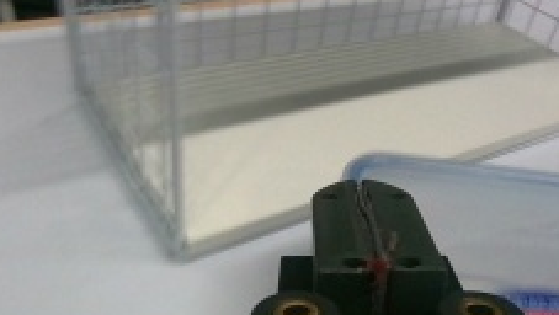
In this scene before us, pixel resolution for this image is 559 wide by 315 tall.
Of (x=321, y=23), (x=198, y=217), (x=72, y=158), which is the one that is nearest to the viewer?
(x=198, y=217)

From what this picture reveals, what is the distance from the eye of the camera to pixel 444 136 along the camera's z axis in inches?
13.50

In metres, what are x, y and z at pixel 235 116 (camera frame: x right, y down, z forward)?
(-0.027, -0.024, 0.332)

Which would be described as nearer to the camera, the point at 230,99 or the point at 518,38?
the point at 230,99

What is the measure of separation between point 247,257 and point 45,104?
0.580ft

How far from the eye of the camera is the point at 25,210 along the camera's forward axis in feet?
0.88

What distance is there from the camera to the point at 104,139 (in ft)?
1.06

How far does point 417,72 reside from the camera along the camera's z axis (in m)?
0.41

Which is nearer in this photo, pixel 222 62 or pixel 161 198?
pixel 161 198

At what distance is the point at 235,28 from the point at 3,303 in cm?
27.8

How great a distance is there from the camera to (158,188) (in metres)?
0.27

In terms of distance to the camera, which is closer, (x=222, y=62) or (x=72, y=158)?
(x=72, y=158)

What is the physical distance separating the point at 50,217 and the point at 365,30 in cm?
30.2

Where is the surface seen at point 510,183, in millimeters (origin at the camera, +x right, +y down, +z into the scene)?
(144, 16, 325)

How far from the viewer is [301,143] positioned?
0.32 m

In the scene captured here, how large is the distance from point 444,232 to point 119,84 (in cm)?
21.7

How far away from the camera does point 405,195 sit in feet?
0.39

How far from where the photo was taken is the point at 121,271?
0.801ft

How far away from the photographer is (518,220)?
0.30 metres

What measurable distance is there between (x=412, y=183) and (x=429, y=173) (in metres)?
0.01

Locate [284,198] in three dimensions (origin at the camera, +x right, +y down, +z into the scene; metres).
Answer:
(0.003, 0.021, 0.277)

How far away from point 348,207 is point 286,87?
0.27 metres

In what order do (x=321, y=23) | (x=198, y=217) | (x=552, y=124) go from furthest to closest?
(x=321, y=23), (x=552, y=124), (x=198, y=217)
